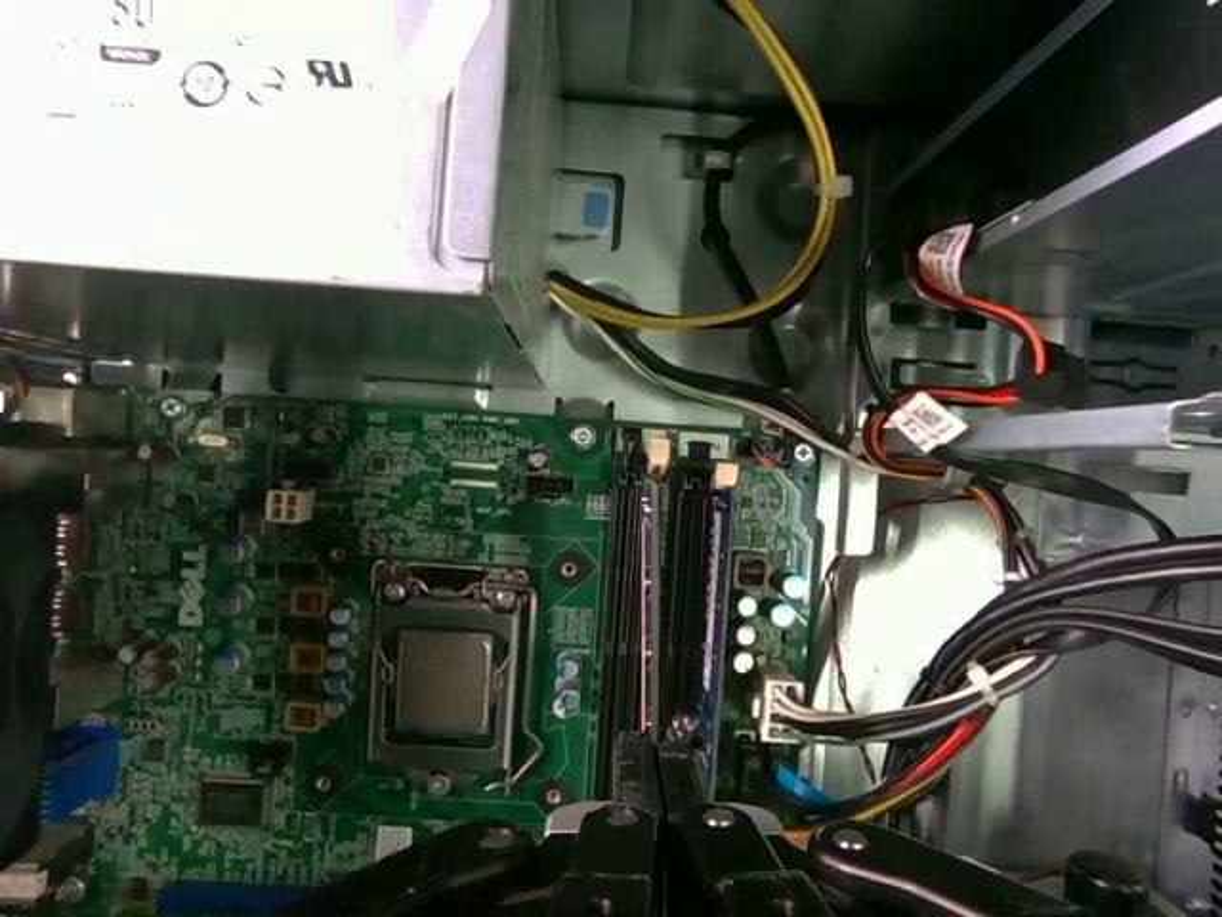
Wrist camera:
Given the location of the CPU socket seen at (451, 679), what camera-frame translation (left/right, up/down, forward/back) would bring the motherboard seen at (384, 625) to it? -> 2.1 centimetres to the right, then 1.7 centimetres down, then 0.0 centimetres back
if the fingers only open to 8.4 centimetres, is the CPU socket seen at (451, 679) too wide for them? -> no
